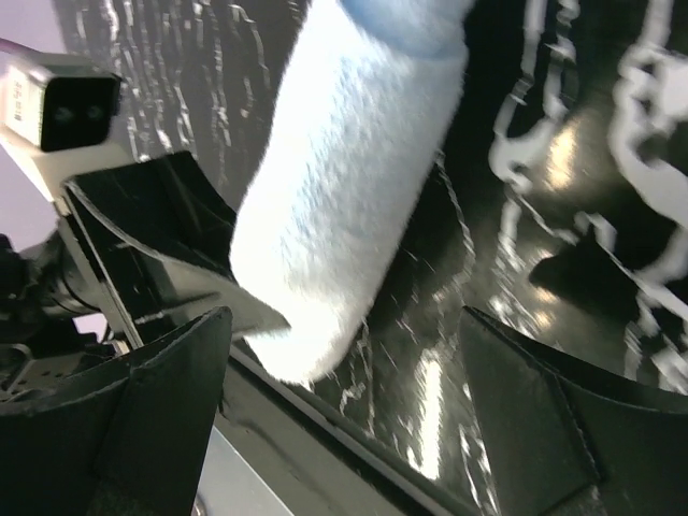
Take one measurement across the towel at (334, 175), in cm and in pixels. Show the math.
True size ≈ 5.9 cm
Endpoints: (266, 150), (414, 204)
Size in pixels = √((414 − 266)² + (204 − 150)²) = 158 px
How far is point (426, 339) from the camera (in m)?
0.207
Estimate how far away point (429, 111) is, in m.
0.136
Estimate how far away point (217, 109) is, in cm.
30.1
